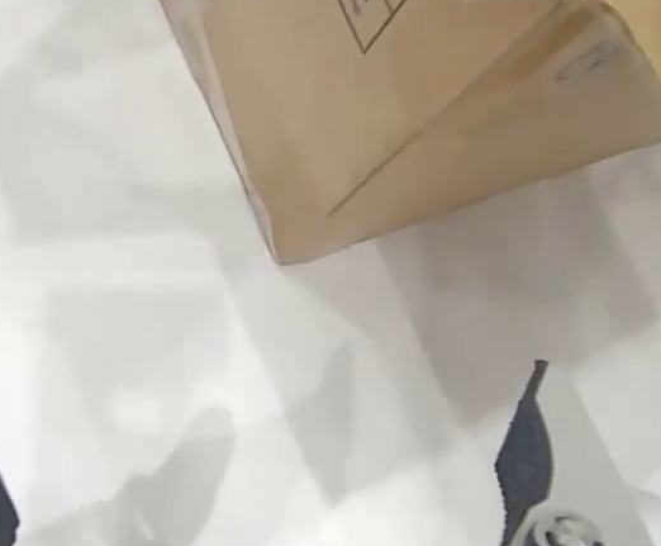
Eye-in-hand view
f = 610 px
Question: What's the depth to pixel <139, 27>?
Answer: Approx. 269 mm.

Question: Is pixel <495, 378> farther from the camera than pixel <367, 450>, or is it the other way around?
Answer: Pixel <495, 378>.

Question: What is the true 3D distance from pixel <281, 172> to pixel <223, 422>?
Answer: Approx. 100 mm.

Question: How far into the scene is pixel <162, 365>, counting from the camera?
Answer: Approx. 227 mm.

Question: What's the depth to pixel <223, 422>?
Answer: Approx. 230 mm.

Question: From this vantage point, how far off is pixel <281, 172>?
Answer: Approx. 241 mm.

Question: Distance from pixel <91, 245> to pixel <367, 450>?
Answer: Approx. 141 mm.

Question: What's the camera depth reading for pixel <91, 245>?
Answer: Approx. 229 mm.

